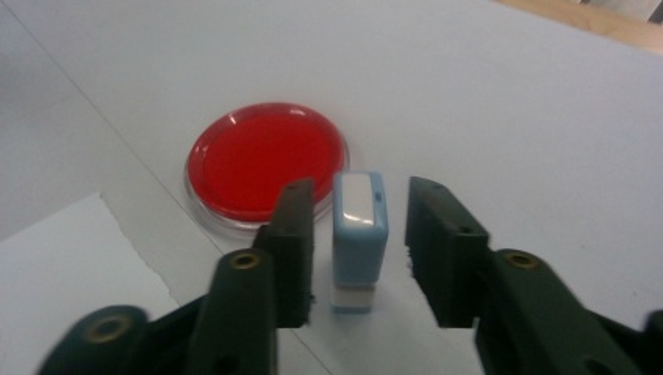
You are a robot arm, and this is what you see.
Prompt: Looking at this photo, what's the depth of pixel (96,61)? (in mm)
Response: 248

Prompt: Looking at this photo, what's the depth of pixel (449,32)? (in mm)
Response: 260

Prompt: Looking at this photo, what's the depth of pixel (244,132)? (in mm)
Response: 179

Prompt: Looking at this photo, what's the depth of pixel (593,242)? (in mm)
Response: 147

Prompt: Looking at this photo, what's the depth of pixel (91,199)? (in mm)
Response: 170

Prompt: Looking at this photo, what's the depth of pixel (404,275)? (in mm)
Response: 141

